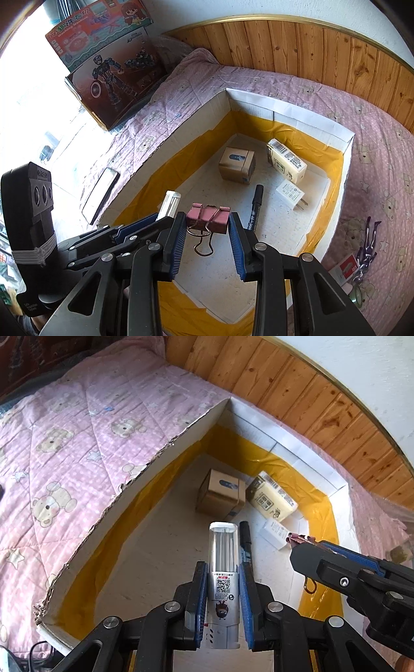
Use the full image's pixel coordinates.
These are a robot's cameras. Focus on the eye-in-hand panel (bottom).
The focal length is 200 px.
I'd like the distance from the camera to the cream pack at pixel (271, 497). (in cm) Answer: The cream pack at pixel (271, 497) sits about 27.9 cm away.
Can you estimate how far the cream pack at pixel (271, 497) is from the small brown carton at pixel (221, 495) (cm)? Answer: Looks like 8.4 cm.
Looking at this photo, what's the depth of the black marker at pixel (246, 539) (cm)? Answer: Depth: 25.9 cm.
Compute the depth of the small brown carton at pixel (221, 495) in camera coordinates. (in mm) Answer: 242 mm, roughly.
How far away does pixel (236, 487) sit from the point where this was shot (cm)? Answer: Maybe 25.7 cm.
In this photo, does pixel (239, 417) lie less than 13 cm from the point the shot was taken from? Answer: no
